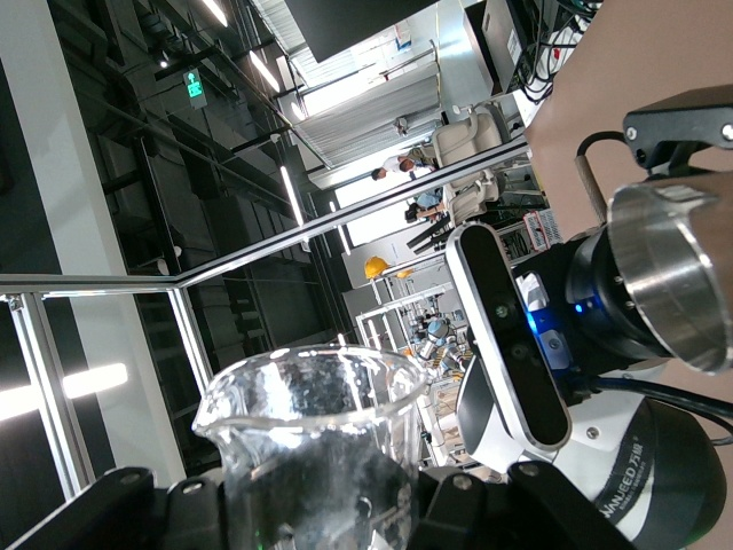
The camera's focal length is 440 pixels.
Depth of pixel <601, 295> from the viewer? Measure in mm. 172 mm
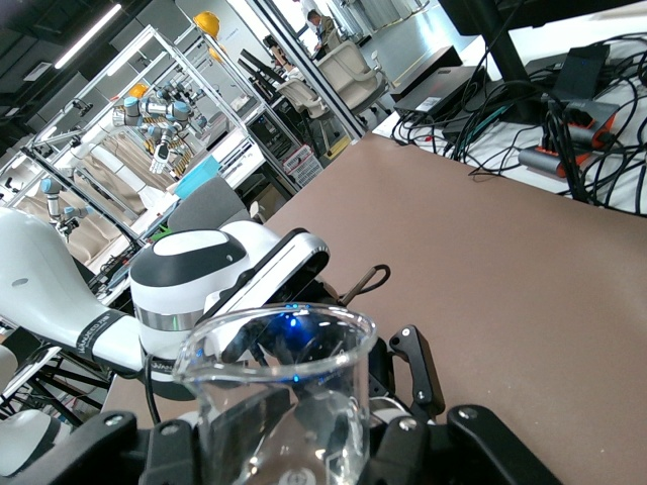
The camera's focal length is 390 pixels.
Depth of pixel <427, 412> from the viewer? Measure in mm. 166 mm
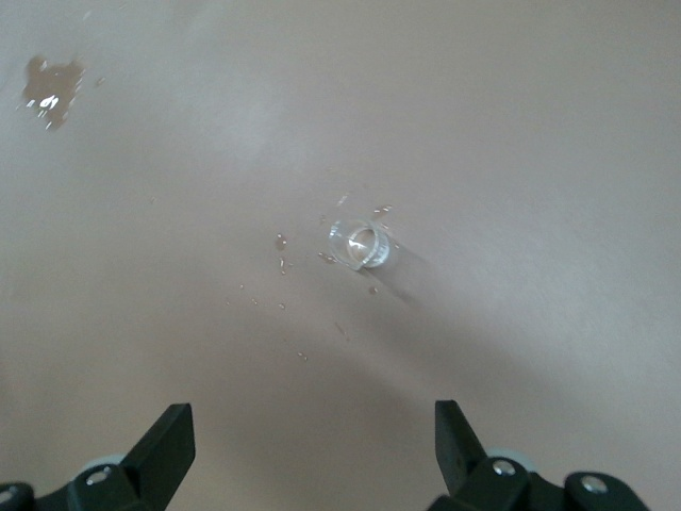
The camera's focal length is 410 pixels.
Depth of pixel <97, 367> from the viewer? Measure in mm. 581 mm
